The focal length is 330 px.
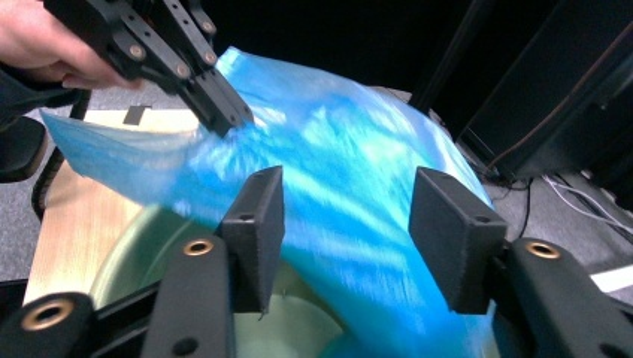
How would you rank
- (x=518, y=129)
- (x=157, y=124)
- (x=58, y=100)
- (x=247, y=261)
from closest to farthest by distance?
1. (x=247, y=261)
2. (x=58, y=100)
3. (x=157, y=124)
4. (x=518, y=129)

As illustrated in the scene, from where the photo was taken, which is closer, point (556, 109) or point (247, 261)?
point (247, 261)

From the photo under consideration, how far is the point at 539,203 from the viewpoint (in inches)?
63.74

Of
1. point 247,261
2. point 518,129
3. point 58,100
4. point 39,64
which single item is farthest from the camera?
point 518,129

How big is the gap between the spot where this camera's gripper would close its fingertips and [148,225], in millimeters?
108

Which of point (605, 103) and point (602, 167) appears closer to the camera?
point (605, 103)

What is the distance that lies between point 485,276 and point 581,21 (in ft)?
4.827

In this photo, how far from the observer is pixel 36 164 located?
0.334m

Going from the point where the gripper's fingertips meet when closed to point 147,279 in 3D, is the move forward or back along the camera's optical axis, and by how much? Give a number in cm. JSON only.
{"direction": "forward", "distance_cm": 5.9}

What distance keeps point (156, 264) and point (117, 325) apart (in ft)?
0.424

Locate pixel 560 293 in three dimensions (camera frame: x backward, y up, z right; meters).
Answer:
(-0.056, -0.020, 0.042)

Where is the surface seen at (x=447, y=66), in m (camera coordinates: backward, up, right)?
(-1.463, 0.509, 0.594)

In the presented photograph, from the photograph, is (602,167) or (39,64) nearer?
(39,64)

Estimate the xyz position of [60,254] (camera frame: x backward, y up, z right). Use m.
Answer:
(-0.332, -0.078, -0.264)

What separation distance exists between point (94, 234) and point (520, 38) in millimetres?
1506

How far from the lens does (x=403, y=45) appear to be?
4.910ft

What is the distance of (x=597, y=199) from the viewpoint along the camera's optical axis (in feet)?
5.720

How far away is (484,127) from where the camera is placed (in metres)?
1.498

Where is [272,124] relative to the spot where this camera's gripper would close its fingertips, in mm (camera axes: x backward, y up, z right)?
(-83, 39, -35)

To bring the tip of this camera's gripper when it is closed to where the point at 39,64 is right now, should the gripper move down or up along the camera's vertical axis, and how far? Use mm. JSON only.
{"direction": "up", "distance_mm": 74}

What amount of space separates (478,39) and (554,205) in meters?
0.934

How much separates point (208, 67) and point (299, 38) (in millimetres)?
1233

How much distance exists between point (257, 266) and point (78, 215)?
391 millimetres

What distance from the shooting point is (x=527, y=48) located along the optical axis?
1.251 meters

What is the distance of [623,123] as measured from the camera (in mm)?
1558

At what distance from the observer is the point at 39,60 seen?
18.5cm

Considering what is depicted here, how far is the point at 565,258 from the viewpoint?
64 mm
